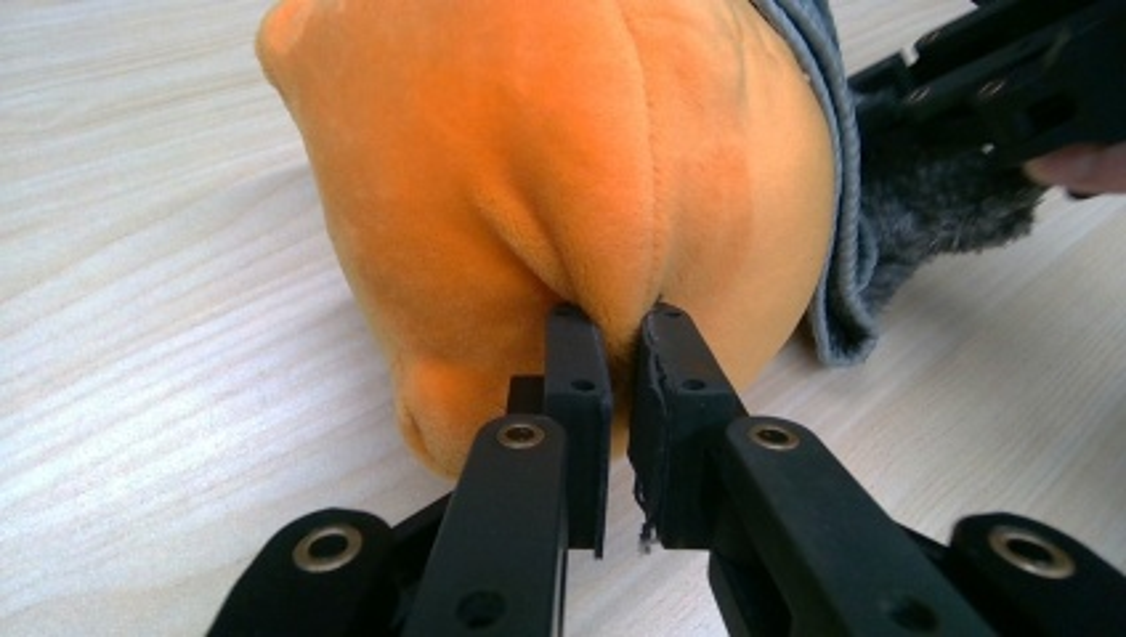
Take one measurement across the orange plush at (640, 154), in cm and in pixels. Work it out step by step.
Actual span ≈ 9.8 cm
Opposite edges: (336, 248), (813, 101)
Span in the image = sqrt((813 - 336)^2 + (248 - 101)^2) = 499 px
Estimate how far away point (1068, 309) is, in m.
0.240
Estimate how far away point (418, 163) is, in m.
0.093
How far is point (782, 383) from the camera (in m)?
0.196
